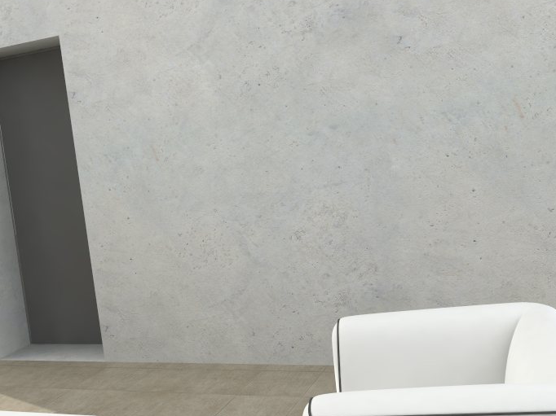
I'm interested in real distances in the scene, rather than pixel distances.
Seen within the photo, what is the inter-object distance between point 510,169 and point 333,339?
1671 millimetres

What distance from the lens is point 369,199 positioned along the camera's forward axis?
3.88 meters

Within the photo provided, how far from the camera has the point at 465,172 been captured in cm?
369

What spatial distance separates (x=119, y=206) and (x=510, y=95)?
2347 mm

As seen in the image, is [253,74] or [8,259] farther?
[8,259]

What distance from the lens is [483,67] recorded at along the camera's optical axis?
358cm

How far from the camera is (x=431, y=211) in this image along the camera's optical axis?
3778mm

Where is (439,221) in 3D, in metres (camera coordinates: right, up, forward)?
(0.82, -0.07, 3.77)

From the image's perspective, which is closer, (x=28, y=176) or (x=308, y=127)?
(x=308, y=127)

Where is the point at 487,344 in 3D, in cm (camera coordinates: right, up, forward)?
(63, -41, 226)

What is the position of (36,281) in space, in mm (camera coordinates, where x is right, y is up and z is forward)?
(-1757, -534, 5193)

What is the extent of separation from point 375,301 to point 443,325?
166 cm

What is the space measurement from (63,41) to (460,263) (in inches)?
106

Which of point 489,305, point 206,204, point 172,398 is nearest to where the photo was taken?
point 489,305

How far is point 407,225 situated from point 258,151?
35.9 inches

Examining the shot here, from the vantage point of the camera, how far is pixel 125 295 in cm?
452

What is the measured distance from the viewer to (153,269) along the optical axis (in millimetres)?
4415

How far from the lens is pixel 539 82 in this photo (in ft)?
11.5

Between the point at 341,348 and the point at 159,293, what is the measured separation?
7.45ft

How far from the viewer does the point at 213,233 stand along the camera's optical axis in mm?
4238

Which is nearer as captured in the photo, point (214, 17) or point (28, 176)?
point (214, 17)

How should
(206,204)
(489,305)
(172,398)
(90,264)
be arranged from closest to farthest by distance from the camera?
(489,305)
(172,398)
(206,204)
(90,264)

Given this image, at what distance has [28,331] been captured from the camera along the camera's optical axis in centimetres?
528
